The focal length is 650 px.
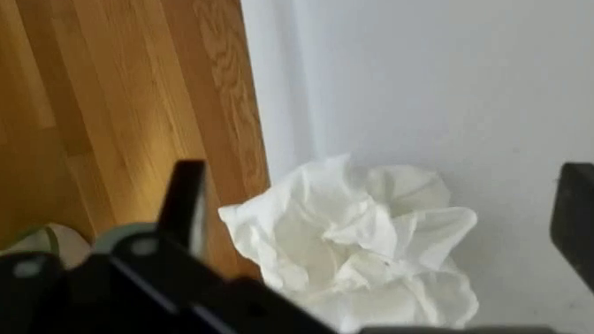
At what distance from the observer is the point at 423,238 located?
0.891ft

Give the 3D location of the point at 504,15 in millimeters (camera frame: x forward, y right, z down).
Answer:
(243, 77, -57)

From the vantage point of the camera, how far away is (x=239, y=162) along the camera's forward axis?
1.342m

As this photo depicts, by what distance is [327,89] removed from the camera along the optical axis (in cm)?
25.7

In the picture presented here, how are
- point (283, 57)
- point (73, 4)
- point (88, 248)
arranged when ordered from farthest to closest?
point (88, 248) → point (73, 4) → point (283, 57)

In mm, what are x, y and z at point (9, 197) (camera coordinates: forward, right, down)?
(1405, -636, 68)

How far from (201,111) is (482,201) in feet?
3.582

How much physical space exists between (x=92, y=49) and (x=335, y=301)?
1137mm

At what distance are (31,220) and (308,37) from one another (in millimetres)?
1318

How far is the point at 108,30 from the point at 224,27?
23.9 cm

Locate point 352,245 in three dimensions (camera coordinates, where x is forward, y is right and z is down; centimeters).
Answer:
(27.5, 2.3, 3.2)

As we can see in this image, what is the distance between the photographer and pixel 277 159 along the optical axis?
0.267m

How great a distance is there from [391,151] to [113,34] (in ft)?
3.695

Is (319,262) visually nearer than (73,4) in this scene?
Yes

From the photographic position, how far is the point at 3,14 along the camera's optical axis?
1281 mm

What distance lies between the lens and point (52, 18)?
127.8 cm

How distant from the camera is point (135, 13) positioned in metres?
1.261

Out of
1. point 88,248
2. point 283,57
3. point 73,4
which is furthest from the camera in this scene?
point 88,248

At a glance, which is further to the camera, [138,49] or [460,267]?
[138,49]

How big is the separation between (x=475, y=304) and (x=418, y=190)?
5.5 centimetres

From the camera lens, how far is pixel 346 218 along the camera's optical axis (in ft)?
0.885

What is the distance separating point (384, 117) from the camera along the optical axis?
10.17 inches
